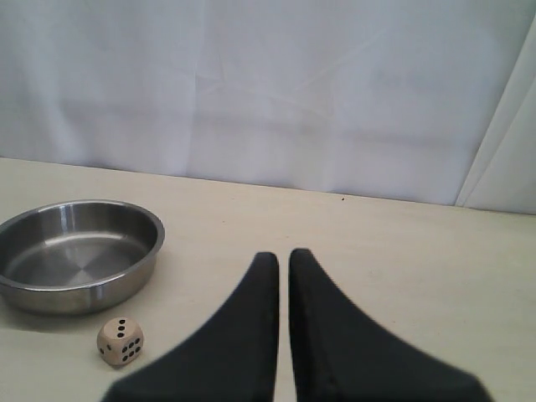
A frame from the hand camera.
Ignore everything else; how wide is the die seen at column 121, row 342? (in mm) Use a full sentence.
The die seen at column 121, row 342 has a width of 39 mm.
